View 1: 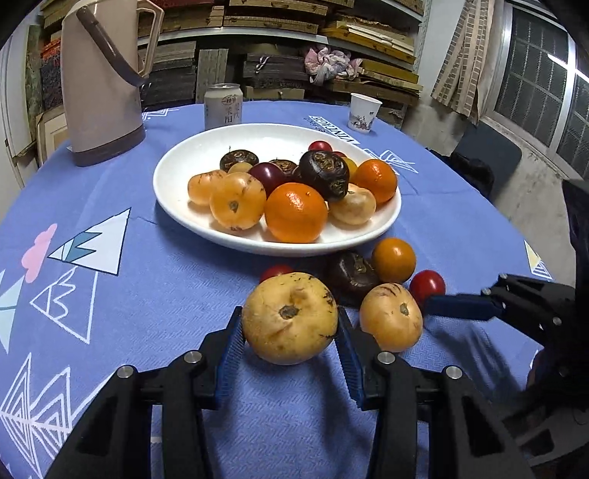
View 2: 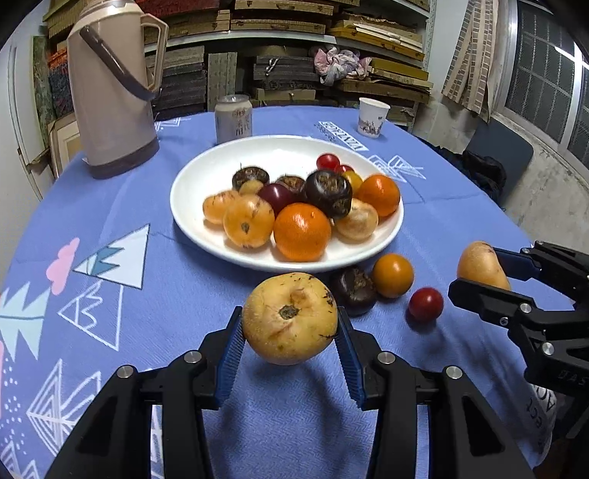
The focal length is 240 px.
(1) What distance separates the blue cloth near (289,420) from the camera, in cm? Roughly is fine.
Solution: 12 cm
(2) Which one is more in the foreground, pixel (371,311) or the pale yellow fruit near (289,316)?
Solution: the pale yellow fruit near (289,316)
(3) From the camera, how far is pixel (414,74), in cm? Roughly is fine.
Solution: 118 cm
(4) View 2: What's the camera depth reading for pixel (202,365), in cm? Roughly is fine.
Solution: 7 cm
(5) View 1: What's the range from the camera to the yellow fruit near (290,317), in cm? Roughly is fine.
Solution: 10 cm
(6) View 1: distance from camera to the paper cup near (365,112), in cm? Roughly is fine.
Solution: 45 cm
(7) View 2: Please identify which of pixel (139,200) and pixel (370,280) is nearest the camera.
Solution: pixel (370,280)
